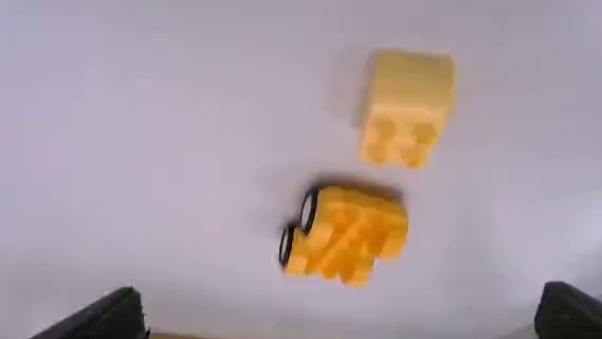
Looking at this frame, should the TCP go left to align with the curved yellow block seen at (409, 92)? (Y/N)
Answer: N
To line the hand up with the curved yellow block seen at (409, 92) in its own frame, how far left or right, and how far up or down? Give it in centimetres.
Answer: Aligning the claw with the curved yellow block seen at (409, 92) in the gripper's own frame takes 2.7 cm to the right and 2.2 cm up.
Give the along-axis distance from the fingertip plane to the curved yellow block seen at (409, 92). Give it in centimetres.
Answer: Along the tool axis, the curved yellow block seen at (409, 92) sits beyond the tool tip by 9.3 cm.
